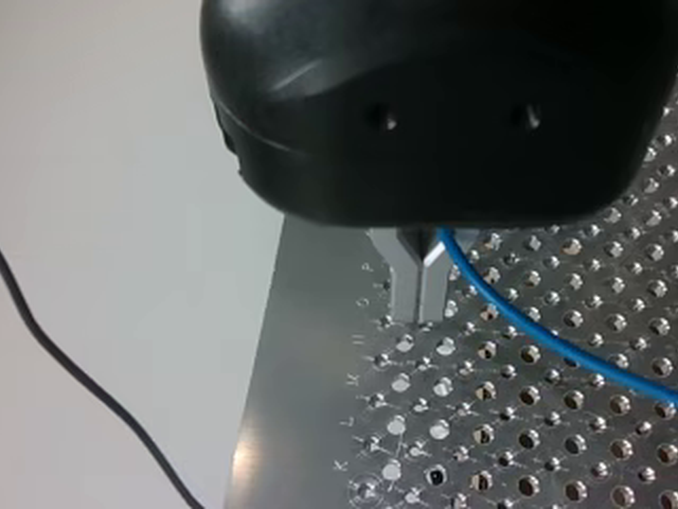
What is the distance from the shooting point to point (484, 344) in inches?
12.16

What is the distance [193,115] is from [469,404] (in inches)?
9.26

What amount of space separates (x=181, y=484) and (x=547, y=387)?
0.18m

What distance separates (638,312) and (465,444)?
0.351 feet

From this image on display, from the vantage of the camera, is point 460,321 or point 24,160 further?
point 24,160

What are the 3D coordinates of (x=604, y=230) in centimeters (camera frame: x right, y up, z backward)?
(13.8, 1.3, -32.8)

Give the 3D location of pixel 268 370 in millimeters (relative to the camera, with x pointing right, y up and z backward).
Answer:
(-34, -56, -314)

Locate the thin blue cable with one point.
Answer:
(551, 340)

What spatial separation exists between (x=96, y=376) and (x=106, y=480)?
5.1 centimetres

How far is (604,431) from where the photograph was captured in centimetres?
28.3

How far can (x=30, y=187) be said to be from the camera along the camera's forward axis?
38.3 centimetres

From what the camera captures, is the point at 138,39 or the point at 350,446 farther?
the point at 138,39

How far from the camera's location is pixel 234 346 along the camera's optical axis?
32.4cm

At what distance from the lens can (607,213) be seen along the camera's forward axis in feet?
1.09

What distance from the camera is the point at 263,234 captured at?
13.82 inches

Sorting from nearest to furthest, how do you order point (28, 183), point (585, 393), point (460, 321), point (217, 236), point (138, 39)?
point (585, 393) < point (460, 321) < point (217, 236) < point (28, 183) < point (138, 39)

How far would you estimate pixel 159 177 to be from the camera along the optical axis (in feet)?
1.24

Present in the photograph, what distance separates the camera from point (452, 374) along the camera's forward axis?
0.992ft
